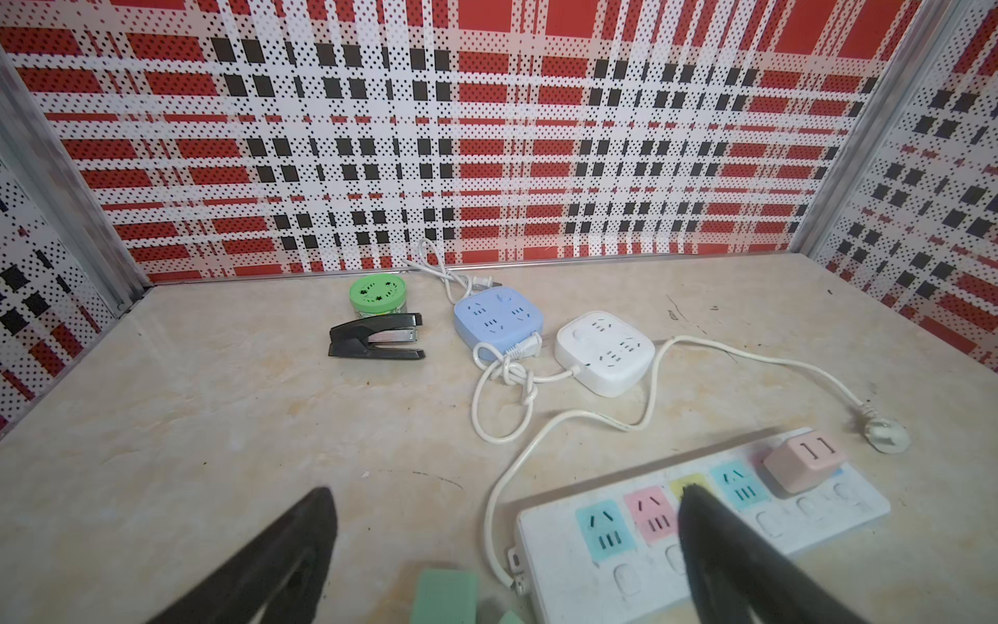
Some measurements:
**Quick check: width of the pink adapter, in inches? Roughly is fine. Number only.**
2

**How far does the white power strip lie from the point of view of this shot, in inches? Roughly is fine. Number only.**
10

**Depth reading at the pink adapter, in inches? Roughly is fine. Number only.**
10

